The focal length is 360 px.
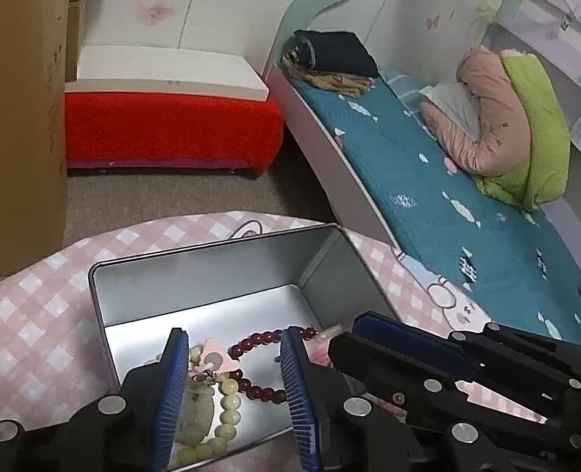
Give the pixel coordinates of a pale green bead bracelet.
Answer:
(218, 418)

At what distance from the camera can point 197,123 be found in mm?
1138

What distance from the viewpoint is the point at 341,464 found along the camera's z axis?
6.5cm

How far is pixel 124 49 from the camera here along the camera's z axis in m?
1.106

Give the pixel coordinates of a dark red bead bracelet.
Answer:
(265,339)

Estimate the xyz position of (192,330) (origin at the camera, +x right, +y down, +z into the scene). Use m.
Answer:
(-0.059, 0.058, 0.211)

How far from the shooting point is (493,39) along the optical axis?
1.588 metres

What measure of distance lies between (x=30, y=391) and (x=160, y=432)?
0.138m

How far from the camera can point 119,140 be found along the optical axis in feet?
3.468

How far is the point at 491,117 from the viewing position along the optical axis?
1.216 metres

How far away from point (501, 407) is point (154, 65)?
126.5 cm

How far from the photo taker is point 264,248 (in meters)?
0.198

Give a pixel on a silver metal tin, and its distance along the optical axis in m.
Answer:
(212, 274), 0.195 m

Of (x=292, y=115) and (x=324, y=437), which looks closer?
(x=324, y=437)

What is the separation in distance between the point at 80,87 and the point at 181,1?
51.6 cm

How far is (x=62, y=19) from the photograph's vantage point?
580mm

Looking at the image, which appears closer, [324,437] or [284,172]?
[324,437]

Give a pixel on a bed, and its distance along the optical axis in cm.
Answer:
(442, 206), 105.7 cm

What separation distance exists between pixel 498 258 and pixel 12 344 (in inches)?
46.90

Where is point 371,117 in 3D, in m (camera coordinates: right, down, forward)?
(0.310, -0.439, 1.284)

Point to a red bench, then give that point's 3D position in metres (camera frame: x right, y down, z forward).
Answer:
(171, 130), at (-0.382, -0.351, 1.116)

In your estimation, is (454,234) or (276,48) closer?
(454,234)
